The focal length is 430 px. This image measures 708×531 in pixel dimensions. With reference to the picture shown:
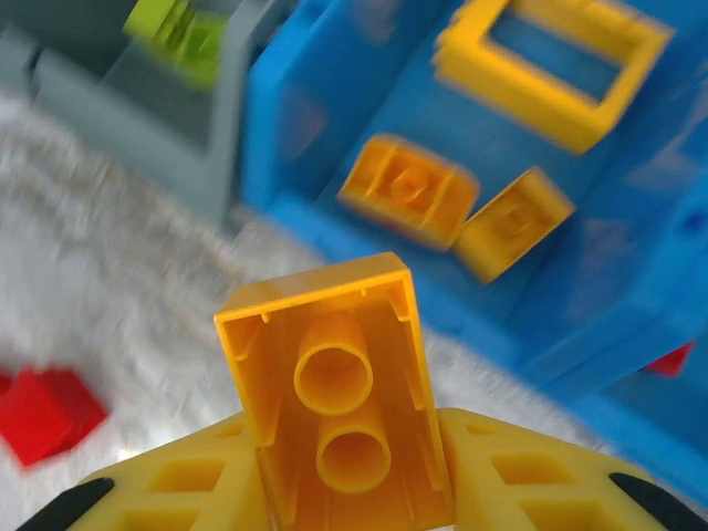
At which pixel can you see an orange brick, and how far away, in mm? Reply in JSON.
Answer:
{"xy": [332, 376], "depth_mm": 86}

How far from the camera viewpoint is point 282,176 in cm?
19.0

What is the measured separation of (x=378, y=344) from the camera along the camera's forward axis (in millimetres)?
88

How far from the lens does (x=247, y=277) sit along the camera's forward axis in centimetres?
24.9

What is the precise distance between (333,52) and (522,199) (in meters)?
0.121

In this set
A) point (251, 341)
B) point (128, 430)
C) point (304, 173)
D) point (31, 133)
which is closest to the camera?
point (251, 341)

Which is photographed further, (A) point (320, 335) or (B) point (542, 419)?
(B) point (542, 419)

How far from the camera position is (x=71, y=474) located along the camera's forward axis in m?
0.237

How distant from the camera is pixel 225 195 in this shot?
0.622 feet

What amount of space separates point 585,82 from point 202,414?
28.9cm

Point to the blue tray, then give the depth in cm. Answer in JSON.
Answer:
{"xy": [290, 144], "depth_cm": 17.8}

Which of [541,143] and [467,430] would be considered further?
[541,143]

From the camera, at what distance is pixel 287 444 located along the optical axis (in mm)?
85

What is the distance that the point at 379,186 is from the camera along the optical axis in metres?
0.211

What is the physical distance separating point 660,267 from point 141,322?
0.248 m

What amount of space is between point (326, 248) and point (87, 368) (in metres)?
0.164

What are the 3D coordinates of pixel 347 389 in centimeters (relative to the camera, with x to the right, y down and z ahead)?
(-0.1, 2.4, 8.2)

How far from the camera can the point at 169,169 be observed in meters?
0.199

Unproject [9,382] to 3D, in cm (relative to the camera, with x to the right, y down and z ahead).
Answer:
(-19.5, 6.5, 24.0)
